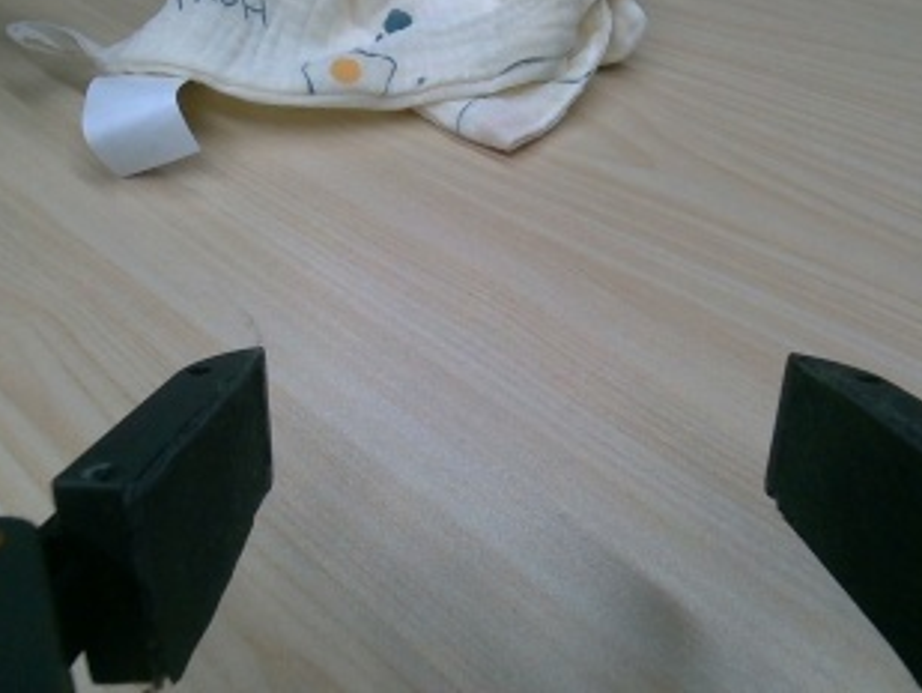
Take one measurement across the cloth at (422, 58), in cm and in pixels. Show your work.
Real size ≈ 18.4 cm
Edges: (91, 80), (633, 45)
Size in pixels = √((633 − 91)² + (80 − 45)²) = 543 px
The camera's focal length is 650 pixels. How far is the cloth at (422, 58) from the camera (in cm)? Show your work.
Depth = focal length × real size ÷ size in pixels = 650 × 18.4 ÷ 543 = 22.0 cm
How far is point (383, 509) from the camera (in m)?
0.128
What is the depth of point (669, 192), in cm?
19.6
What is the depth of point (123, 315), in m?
0.159
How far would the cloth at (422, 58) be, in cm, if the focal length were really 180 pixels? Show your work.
Depth = focal length × real size ÷ size in pixels = 180 × 18.4 ÷ 543 = 6.1 cm
